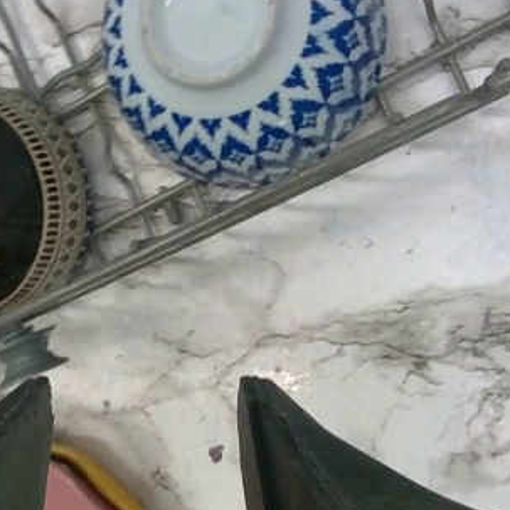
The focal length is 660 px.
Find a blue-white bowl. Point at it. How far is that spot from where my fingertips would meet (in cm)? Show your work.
Where the fingertips would meet: pixel (147, 394), depth ≈ 14.9 cm
Blue-white bowl: pixel (244, 15), depth ≈ 21.9 cm
Ahead = object depth − fingertip depth = 21.9 − 14.9 = 7.0 cm
Right of the fingertips ≈ 3.0 cm
Down from the fingertips ≈ -11.7 cm
Total distance = √(ahead² + right² + down²) = √(7.0² + 3.0² + (-11.7)²) = 14.0 cm
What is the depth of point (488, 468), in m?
0.284
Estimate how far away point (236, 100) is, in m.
0.233
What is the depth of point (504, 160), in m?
0.263
